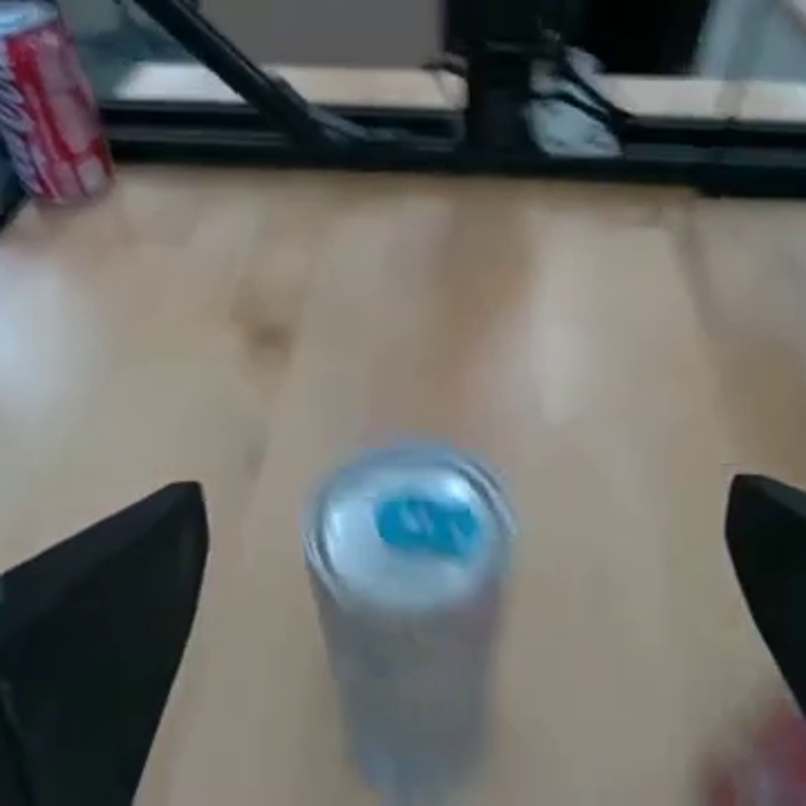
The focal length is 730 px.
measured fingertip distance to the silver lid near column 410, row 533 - 7 cm
